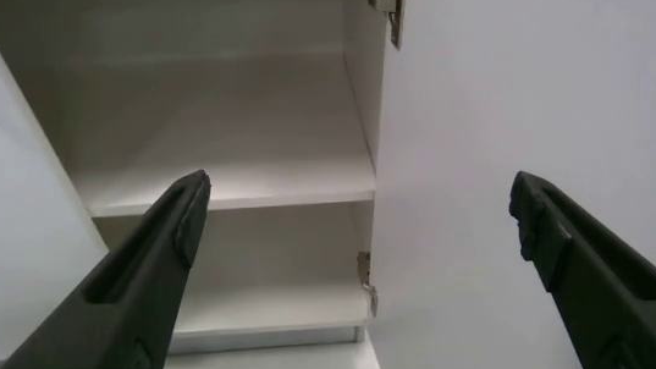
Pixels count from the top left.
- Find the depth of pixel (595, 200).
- 16 centimeters
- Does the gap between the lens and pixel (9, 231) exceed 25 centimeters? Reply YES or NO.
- YES
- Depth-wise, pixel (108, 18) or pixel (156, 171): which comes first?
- Pixel (156, 171)
